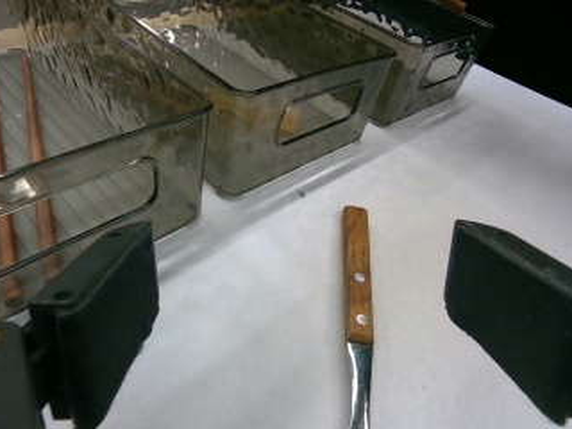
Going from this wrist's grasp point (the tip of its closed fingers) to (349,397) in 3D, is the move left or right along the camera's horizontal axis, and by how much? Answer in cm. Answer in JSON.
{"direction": "right", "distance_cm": 2.3}

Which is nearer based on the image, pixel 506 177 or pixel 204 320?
pixel 204 320

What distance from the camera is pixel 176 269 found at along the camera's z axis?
205mm

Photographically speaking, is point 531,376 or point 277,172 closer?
point 531,376

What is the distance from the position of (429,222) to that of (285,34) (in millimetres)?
214

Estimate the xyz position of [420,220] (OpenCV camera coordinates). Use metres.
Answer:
(0.094, 0.004, 0.275)

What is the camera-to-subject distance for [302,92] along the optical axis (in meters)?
0.230

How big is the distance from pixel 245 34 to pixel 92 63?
0.596 ft

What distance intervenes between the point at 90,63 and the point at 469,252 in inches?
10.55

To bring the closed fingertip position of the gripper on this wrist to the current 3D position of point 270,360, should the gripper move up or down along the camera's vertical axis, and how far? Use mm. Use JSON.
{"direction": "down", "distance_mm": 60}

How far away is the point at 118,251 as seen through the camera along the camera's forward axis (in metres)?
0.080

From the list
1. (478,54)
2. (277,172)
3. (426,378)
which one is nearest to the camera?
(426,378)

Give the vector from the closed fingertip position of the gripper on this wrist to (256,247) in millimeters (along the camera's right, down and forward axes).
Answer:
(-23, 12, 114)

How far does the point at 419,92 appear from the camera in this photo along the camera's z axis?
36.3 cm

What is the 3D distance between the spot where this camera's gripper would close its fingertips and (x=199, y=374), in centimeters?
9.3

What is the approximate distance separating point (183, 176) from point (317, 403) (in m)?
0.125

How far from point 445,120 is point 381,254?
0.220 m

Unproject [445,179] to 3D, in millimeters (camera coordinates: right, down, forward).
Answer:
(130, -28, 321)

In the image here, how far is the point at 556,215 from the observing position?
315 mm

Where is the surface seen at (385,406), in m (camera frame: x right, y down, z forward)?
(0.044, 0.086, 0.175)

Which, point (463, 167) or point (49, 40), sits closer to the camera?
point (49, 40)

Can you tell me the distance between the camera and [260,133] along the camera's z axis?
8.90 inches

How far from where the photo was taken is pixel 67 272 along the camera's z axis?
7.1 cm

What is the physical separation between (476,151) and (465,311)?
0.316 m

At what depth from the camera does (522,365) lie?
0.252ft

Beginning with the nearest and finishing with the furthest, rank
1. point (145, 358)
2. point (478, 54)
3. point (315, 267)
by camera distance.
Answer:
point (145, 358)
point (315, 267)
point (478, 54)

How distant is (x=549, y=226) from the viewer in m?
0.302
